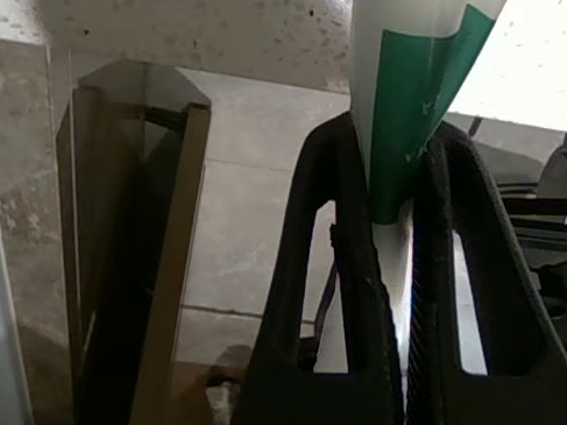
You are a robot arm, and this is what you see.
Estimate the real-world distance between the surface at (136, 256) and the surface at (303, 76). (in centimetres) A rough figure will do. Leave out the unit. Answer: 92
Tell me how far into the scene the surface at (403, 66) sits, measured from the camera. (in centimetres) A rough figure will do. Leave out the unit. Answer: 10
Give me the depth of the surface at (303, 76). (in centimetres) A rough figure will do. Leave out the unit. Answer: 27
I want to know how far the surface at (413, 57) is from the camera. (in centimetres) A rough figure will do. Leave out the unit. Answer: 10
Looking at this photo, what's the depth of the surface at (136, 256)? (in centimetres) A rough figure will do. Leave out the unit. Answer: 115
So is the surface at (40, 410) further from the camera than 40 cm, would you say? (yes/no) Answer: Yes
